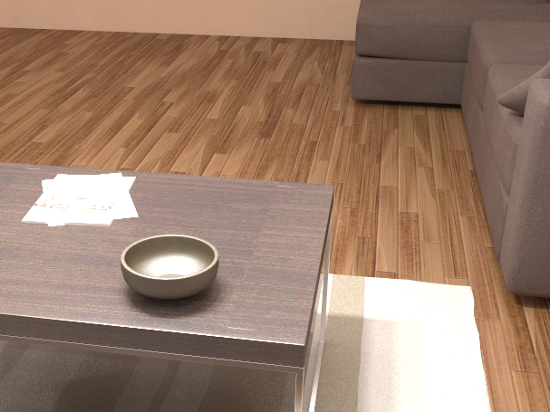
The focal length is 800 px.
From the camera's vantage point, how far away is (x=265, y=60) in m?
6.05

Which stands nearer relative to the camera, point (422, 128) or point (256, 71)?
point (422, 128)

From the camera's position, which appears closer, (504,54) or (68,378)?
(68,378)

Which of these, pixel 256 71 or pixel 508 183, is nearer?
pixel 508 183

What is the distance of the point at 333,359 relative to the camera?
2.52 m

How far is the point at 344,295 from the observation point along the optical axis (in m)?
2.90

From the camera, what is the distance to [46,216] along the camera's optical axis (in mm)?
2126

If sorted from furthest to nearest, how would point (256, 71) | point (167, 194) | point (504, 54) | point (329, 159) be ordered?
point (256, 71) > point (329, 159) > point (504, 54) > point (167, 194)

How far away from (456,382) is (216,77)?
11.8 feet

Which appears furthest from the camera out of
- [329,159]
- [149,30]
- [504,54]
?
[149,30]

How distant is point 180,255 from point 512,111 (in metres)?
1.74

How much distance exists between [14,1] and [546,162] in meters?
5.55

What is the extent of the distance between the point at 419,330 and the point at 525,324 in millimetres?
374

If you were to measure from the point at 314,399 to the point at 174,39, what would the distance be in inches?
190

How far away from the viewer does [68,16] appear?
6.91 metres

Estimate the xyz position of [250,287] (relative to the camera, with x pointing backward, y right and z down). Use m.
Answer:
(-1.82, -0.06, 0.19)

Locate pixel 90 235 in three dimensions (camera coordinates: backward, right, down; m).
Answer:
(-2.04, -0.48, 0.08)

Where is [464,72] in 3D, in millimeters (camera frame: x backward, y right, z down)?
(-4828, 1100, -773)

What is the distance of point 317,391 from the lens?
93.3 inches

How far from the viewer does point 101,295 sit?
1.77 meters

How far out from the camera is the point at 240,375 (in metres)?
1.99

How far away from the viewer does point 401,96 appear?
16.2 ft

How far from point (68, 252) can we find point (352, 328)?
1.10 meters
